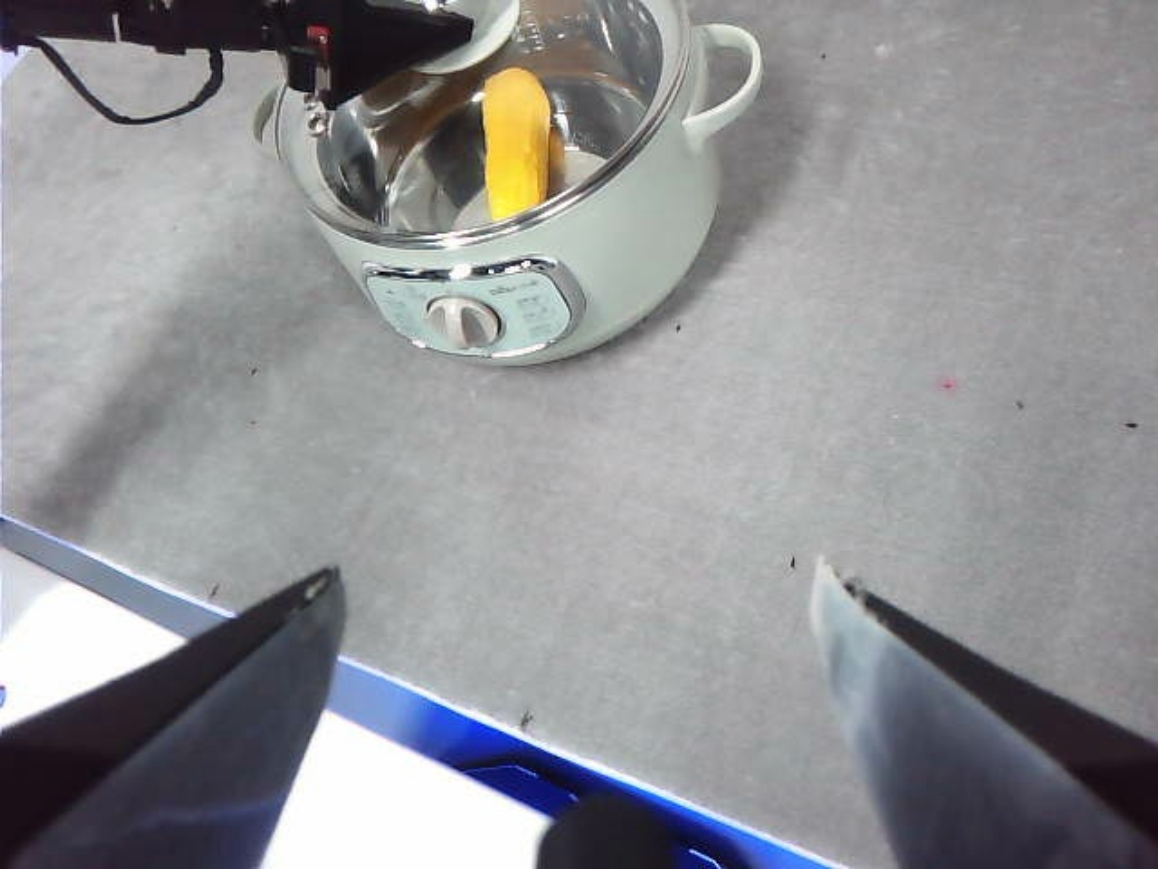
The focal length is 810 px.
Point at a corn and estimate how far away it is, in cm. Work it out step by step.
Location: (516, 134)
Edge pixels: (485, 144), (552, 141)
Size in the image = sqrt((552 - 485)^2 + (144 - 141)^2) = 67 px
Physical size ≈ 4.4 cm
Depth = focal length * physical size / size in the image = 810 * 4.4 / 67 = 53.2 cm
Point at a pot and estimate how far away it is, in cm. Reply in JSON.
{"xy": [616, 234], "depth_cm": 42.5}
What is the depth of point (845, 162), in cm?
53.5
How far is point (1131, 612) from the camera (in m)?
0.384
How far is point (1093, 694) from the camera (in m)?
0.373
